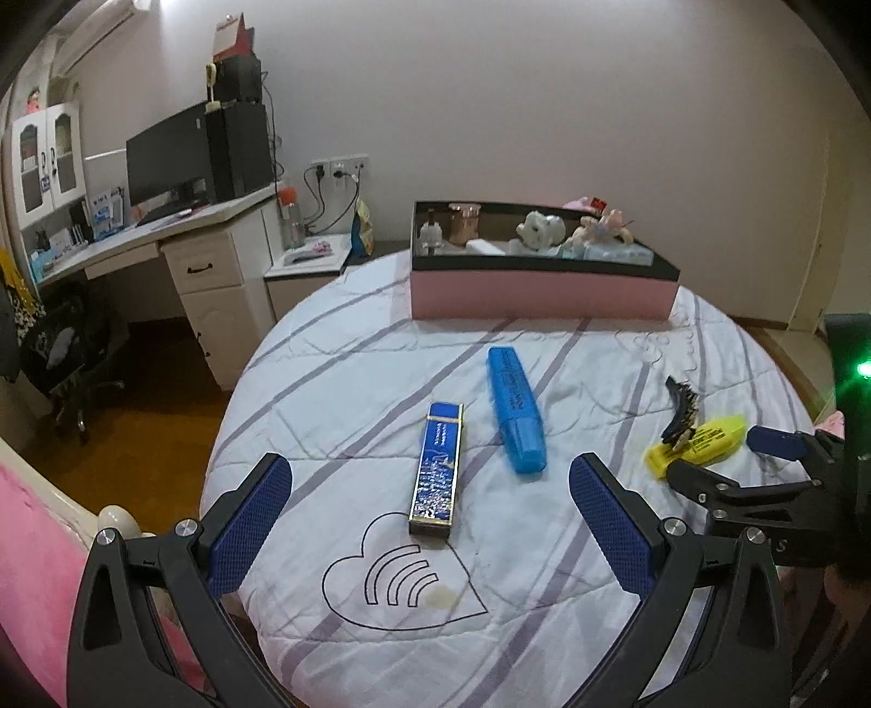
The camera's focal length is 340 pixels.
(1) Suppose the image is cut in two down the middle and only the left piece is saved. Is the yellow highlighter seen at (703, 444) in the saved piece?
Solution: No.
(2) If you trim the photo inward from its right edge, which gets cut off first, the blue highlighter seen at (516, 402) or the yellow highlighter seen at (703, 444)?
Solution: The yellow highlighter.
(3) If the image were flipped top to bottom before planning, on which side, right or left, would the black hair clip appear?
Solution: Right.
